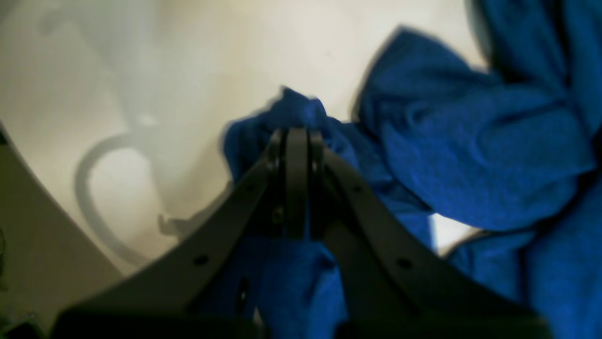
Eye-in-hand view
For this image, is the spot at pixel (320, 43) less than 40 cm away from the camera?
yes

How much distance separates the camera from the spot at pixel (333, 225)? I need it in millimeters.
approx. 88 mm

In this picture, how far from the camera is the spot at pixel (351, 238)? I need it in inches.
approx. 2.9 in

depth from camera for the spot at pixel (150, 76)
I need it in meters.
approx. 0.188 m

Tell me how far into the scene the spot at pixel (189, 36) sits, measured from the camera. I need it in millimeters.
approx. 177 mm

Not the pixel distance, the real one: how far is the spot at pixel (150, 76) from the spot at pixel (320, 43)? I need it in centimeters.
approx. 12.5 cm

